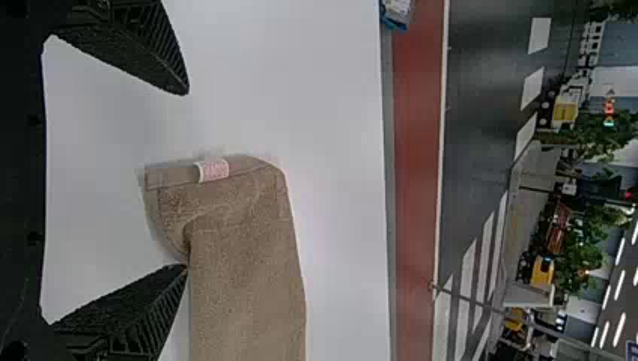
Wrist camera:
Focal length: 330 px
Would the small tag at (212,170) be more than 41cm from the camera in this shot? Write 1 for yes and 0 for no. 0
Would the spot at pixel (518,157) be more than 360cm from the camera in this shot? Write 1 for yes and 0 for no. 1
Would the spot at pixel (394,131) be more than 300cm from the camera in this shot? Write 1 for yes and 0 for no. 0
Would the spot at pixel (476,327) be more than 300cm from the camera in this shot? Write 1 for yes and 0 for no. 1
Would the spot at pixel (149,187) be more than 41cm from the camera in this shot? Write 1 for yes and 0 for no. 0
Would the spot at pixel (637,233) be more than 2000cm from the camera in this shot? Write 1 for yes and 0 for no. 0
